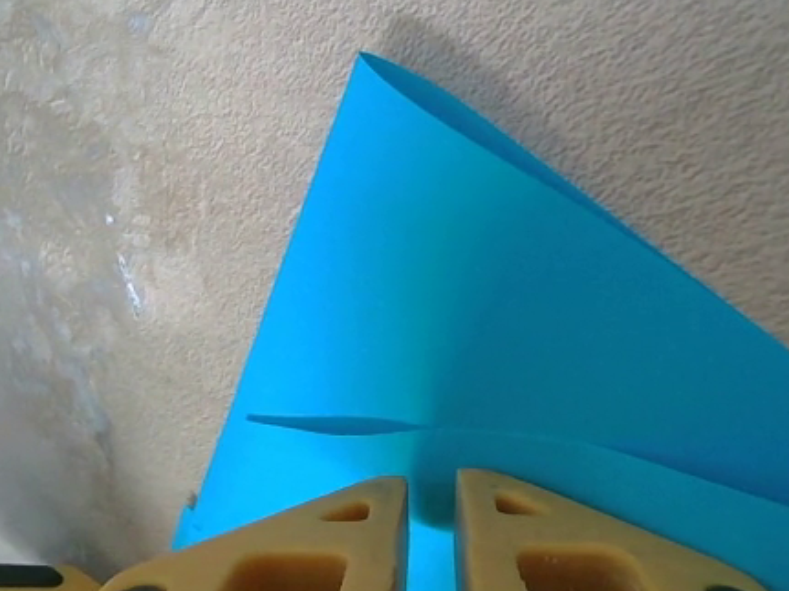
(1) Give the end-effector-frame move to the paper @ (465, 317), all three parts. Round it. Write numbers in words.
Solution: Zero centimetres to the right, three centimetres up, zero centimetres back
